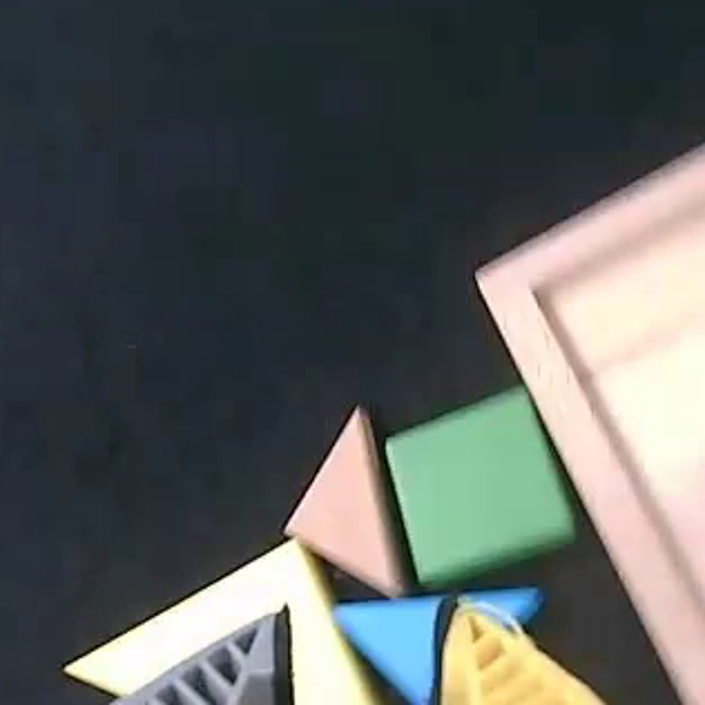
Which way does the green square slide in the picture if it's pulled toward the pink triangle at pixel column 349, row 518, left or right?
Left.

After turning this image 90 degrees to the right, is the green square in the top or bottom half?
Bottom.

